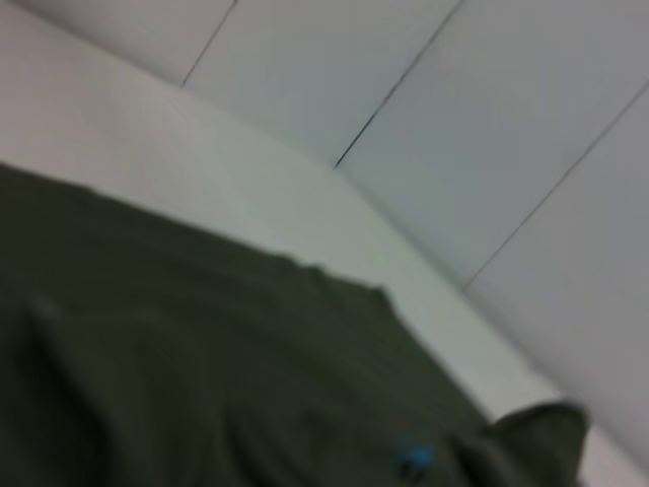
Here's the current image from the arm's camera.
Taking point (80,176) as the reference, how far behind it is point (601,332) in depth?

409 mm

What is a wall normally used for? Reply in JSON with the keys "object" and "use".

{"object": "wall", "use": "enclosing or dividing a space"}

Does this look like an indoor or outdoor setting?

It looks like an indoor setting.

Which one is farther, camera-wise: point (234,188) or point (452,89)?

Point (452,89)

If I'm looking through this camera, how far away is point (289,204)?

807 mm

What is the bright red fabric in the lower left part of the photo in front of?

The fabric is a dark greenish grey, not bright red, and it is in front of a pale, plain surface.

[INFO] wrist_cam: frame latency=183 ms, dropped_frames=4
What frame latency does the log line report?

183 ms

